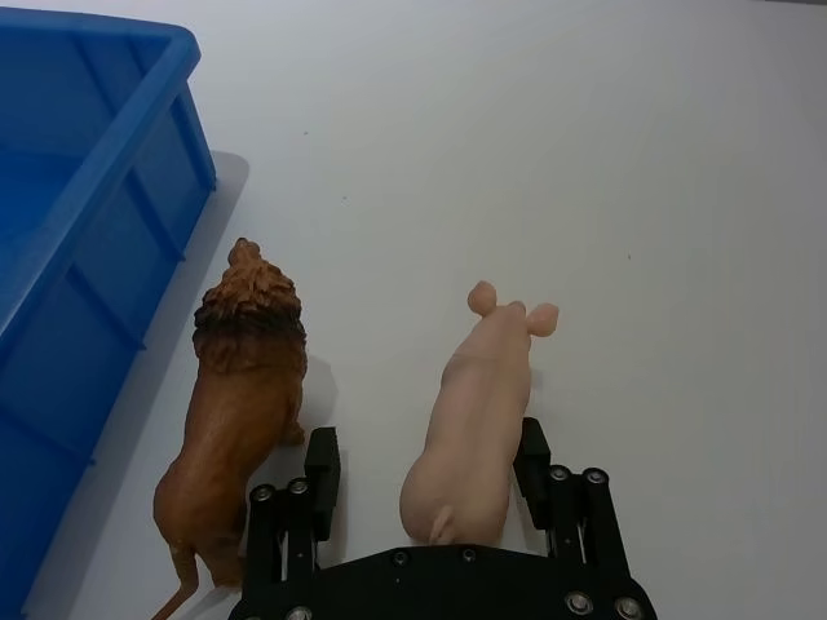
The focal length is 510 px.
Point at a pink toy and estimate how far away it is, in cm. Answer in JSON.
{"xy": [455, 491], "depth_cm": 14.3}
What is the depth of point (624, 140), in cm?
29.7
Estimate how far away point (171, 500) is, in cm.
12.9
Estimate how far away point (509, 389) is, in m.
0.168
